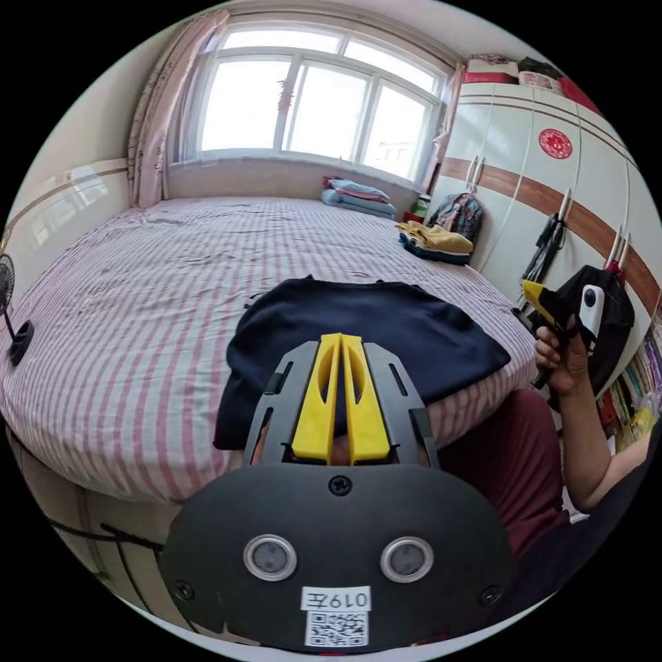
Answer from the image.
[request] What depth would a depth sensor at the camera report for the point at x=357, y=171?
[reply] 1.92 m
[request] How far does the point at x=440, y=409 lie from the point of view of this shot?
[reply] 0.31 m
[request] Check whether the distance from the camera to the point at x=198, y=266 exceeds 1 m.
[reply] no
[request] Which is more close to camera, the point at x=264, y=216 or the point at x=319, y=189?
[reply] the point at x=264, y=216
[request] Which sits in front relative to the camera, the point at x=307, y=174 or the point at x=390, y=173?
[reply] the point at x=307, y=174
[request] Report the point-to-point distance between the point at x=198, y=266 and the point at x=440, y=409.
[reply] 0.77 m
